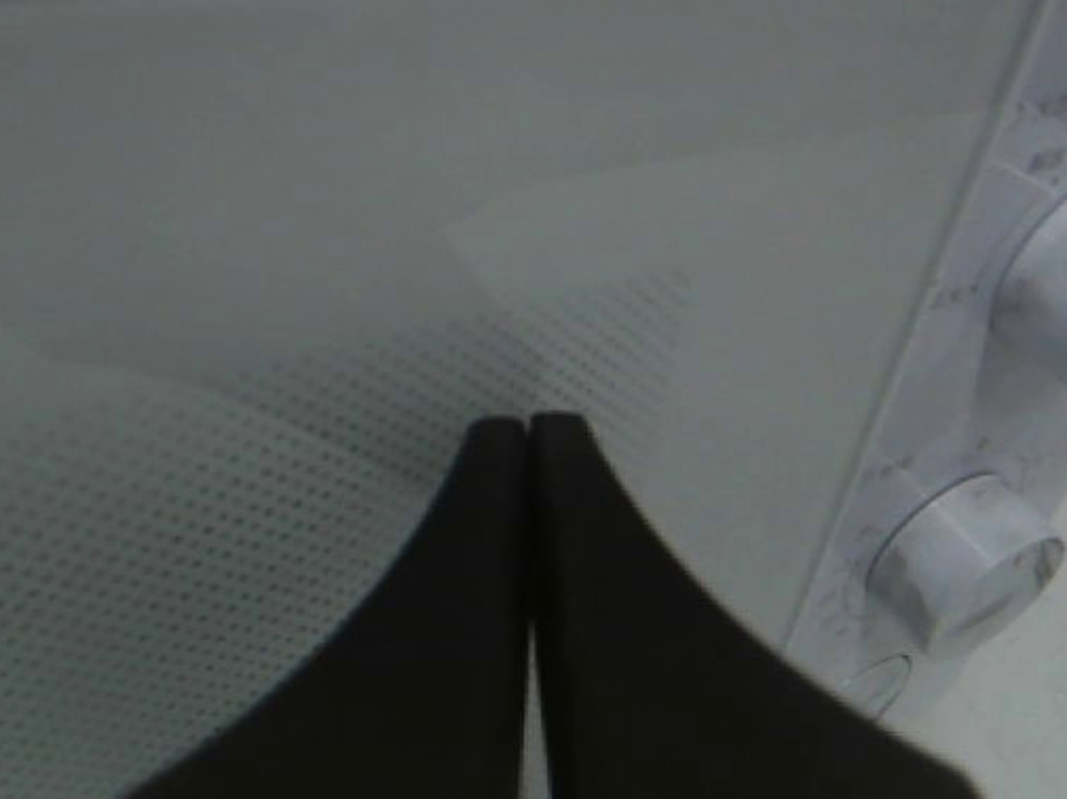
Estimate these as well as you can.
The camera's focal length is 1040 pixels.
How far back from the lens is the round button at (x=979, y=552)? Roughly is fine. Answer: 0.20 metres
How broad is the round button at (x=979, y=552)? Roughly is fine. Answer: 0.03 metres
